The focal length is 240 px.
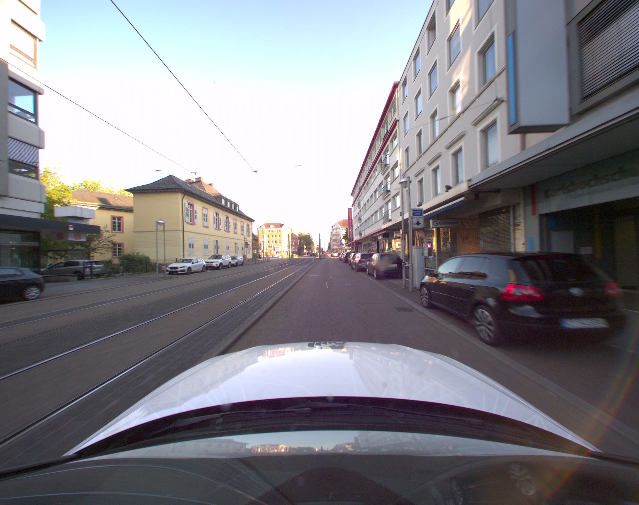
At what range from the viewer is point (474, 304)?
4220 mm

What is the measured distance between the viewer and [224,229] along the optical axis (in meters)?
38.2

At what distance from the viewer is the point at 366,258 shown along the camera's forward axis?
18107 mm

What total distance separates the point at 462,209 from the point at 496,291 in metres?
7.89

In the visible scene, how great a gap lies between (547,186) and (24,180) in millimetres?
24098

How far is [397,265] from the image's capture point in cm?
1281

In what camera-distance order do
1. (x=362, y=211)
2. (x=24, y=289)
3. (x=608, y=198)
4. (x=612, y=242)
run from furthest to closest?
(x=362, y=211)
(x=24, y=289)
(x=612, y=242)
(x=608, y=198)

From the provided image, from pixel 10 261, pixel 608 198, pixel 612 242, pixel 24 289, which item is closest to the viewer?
pixel 608 198

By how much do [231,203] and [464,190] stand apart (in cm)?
4259

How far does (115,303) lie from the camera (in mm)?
7573

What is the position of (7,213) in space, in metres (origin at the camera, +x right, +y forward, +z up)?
(-16.68, 12.58, 1.97)

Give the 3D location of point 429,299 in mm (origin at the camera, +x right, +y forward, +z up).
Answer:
(2940, 6683, -1341)

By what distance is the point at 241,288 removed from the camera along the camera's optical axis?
1033 cm

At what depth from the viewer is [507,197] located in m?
8.02

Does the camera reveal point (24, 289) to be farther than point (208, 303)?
Yes

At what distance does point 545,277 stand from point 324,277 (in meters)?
11.7

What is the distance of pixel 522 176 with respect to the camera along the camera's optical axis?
22.4 feet

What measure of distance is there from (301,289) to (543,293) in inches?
309

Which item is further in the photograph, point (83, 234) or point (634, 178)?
point (83, 234)

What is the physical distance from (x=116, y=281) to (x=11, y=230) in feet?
17.5

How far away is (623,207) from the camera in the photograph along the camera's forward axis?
7556mm

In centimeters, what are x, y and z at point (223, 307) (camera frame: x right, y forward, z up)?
(-276, 660, -154)

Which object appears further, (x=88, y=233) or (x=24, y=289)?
(x=88, y=233)
